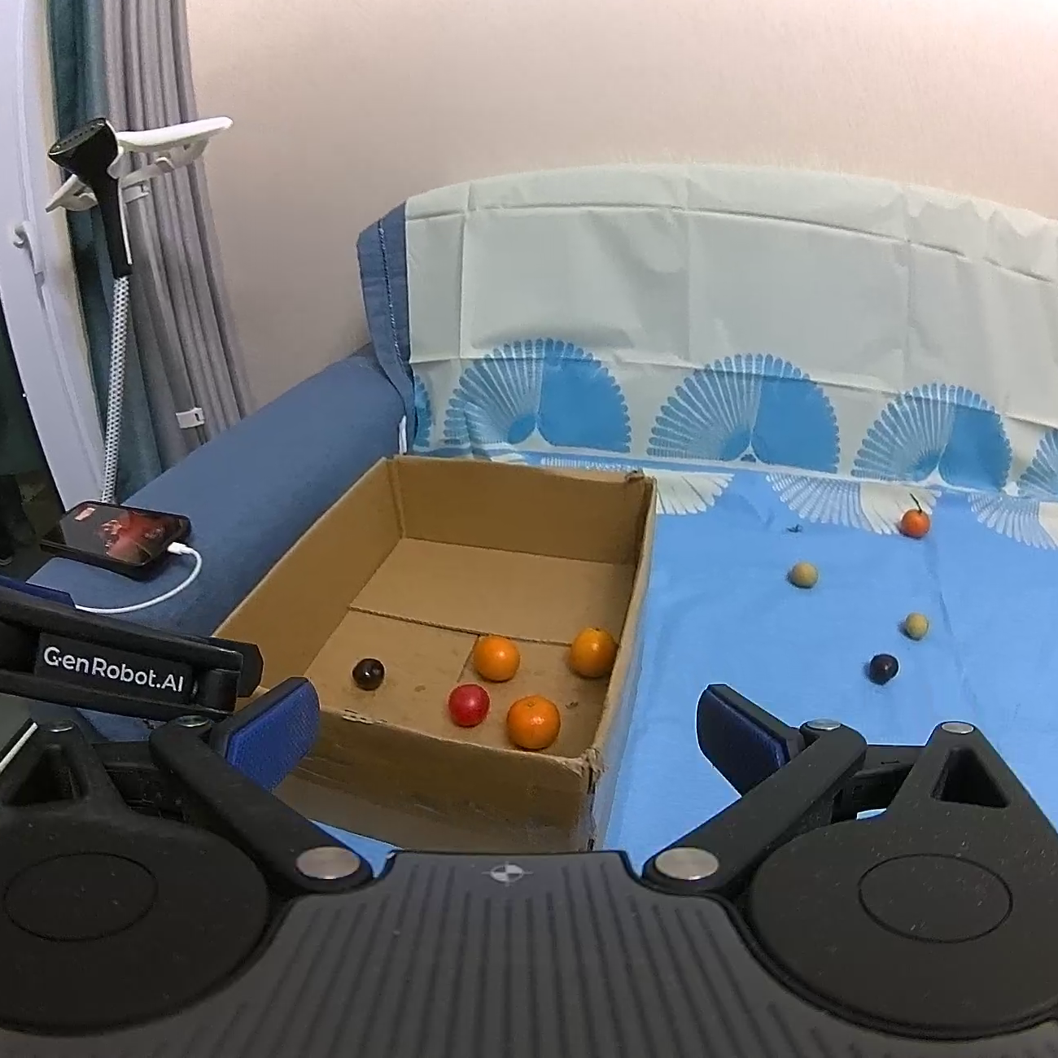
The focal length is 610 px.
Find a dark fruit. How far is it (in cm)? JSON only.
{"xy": [368, 674], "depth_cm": 47.9}
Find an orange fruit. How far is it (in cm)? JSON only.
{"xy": [531, 718], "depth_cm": 41.5}
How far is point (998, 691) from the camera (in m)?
0.422
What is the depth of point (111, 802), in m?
0.061
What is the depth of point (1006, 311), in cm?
60.5
